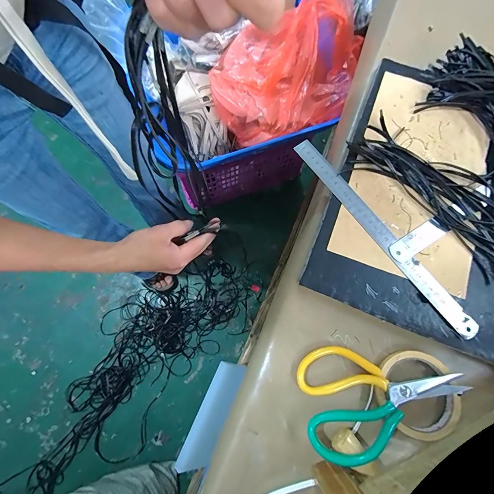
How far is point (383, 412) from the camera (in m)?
0.293
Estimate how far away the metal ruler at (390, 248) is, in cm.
35.1
